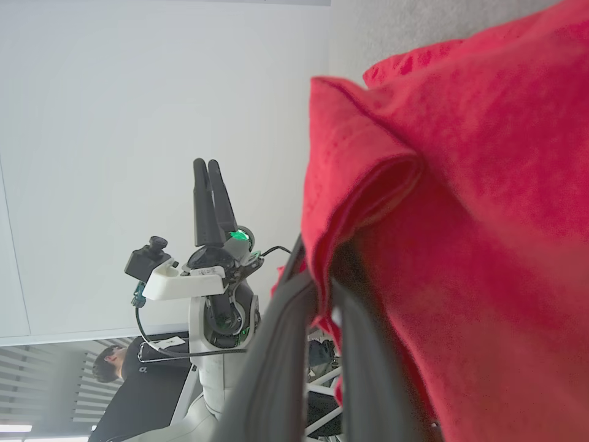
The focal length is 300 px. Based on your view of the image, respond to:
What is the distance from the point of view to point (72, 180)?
74.3 centimetres

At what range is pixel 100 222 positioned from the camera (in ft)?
2.547

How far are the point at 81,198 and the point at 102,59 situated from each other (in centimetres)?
32.4

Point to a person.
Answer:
(139, 387)

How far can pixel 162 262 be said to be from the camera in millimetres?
321

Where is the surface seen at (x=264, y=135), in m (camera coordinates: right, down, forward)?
(-0.074, -0.209, 0.742)

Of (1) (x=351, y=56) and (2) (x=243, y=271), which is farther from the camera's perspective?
(1) (x=351, y=56)

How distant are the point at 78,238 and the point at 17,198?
0.160 metres

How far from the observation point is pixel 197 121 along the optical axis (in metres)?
0.723

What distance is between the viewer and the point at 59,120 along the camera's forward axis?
0.704 metres

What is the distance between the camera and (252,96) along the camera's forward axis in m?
0.716

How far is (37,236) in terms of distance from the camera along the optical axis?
2.554ft

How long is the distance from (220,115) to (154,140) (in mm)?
166

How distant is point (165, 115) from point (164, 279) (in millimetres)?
550

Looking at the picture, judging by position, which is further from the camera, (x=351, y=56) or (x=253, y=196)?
(x=253, y=196)

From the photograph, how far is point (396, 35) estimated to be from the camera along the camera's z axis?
241mm

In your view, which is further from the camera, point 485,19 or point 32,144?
point 32,144

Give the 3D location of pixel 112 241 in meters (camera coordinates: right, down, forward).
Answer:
(-0.457, 0.051, 0.792)
